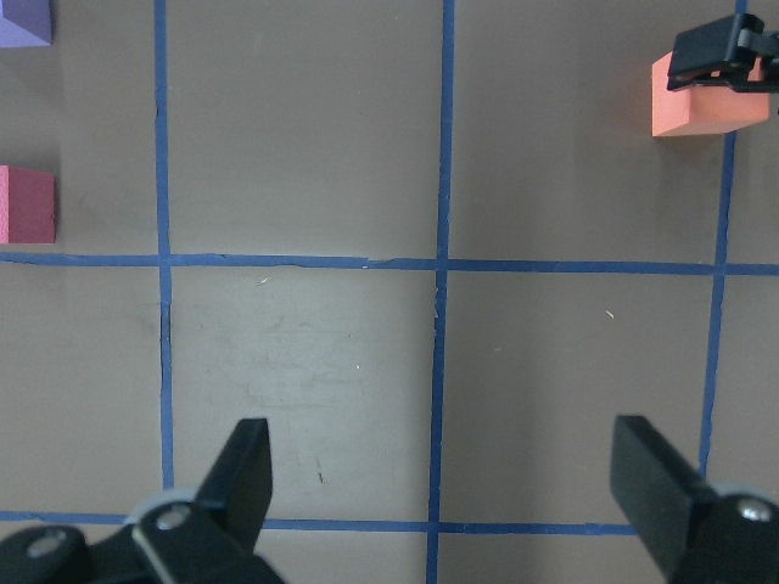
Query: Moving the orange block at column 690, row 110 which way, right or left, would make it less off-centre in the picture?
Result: Left.
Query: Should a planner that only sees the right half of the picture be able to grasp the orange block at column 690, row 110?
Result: Yes.
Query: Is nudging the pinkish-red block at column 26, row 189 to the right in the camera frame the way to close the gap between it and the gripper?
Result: Yes.
